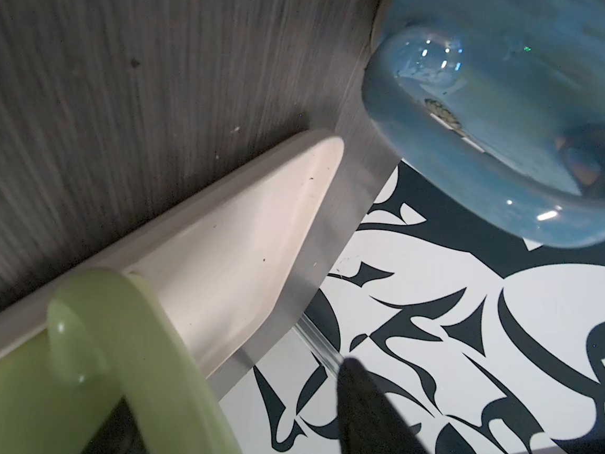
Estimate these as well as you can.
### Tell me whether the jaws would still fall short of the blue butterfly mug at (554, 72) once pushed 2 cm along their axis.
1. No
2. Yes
2

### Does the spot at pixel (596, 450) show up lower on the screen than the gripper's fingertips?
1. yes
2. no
1

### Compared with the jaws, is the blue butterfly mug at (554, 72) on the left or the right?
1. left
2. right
2

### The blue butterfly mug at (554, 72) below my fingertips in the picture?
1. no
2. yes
1

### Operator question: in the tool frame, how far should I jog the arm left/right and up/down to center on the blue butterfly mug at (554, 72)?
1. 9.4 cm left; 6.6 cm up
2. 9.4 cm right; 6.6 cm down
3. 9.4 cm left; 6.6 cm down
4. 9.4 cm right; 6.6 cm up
4

